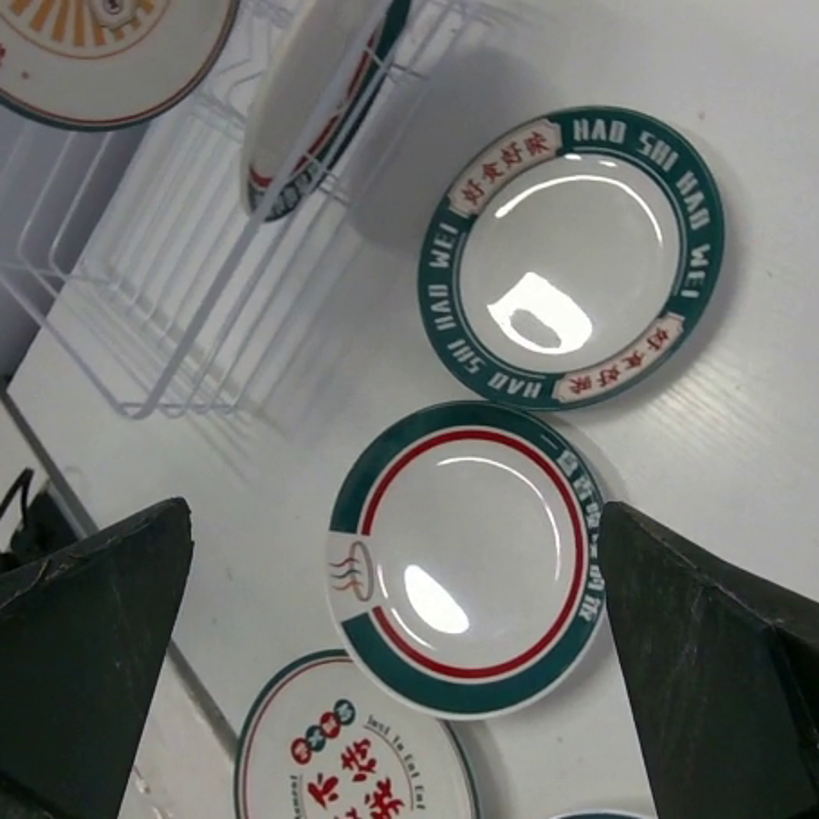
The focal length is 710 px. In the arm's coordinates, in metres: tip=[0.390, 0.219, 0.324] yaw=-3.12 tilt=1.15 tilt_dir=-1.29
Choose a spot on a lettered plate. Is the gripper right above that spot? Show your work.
Lettered plate: pixel (349, 780)
Going straight down, the gripper lands at: (674, 553)
Error right in the image ≈ -0.226 m
Error up in the image ≈ -0.152 m
Image right, in the arm's axes = (cos(yaw), sin(yaw)) = (cos(-3.12), sin(-3.12)) = (-1.000, -0.022)
Image up, in the arm's axes = (-sin(yaw), cos(yaw)) = (0.022, -1.000)
Move = error right × image right + error up × image up = -0.226 × (-1.000, -0.022) + (-0.152) × (0.022, -1.000) = (0.223, 0.157) m
New position = tip + move = (0.390, 0.219) + (0.223, 0.157) = (0.613, 0.376) m
Length of the move = √(0.223² + 0.157²) = 0.273 m
Lined up (within 0.02 m)? 0.273 ≥ 0.02, so no
